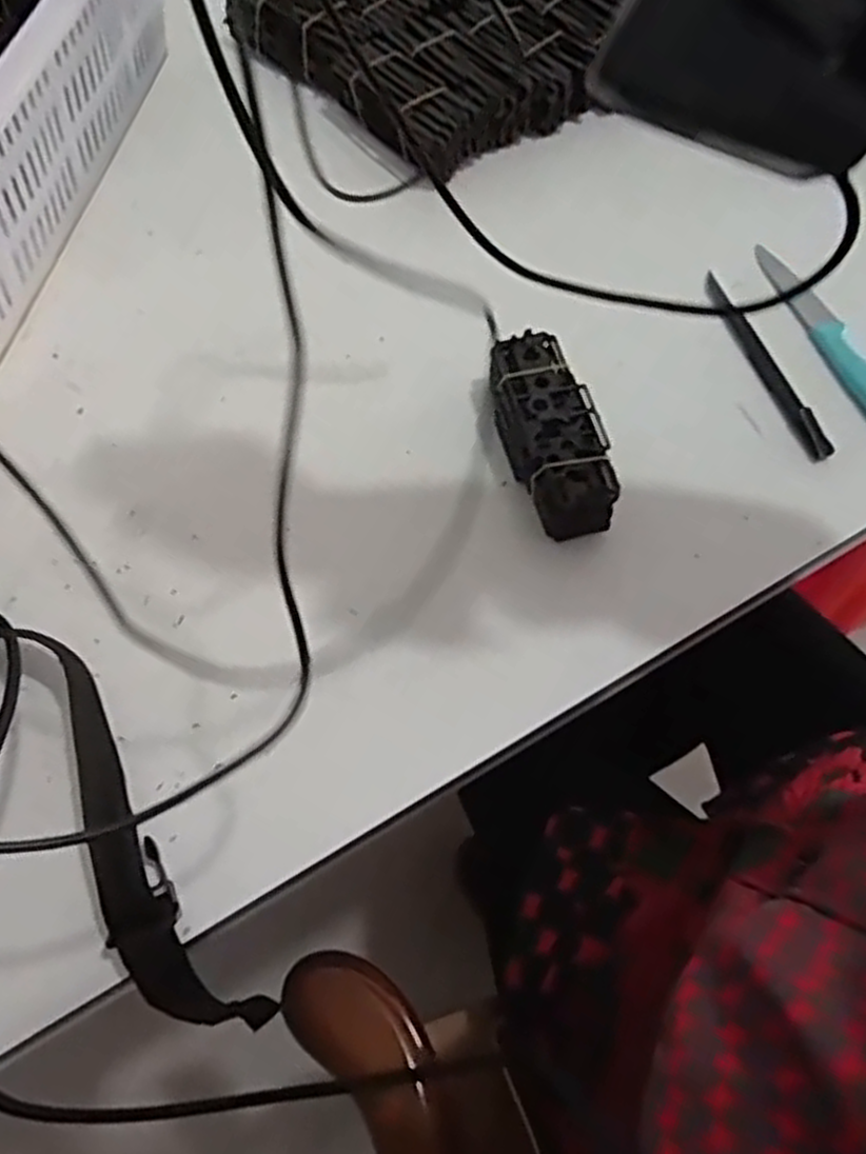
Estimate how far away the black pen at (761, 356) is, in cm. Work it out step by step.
Opposite edges: (708, 273), (826, 460)
Physical span across the view ≈ 14.1 cm
Span in the image = √((826 - 708)² + (460 - 273)²) = 221 px
Focal length ≈ 840 px
Distance = focal length × physical span / span in the image = 840 × 14.1 / 221 = 53.6 cm
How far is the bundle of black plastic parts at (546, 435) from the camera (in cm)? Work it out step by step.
Opposite edges: (515, 336), (590, 535)
Physical span across the view ≈ 12.5 cm
Span in the image = √((590 - 515)² + (535 - 336)²) = 213 px
Distance = focal length × physical span / span in the image = 840 × 12.5 / 213 = 49.3 cm
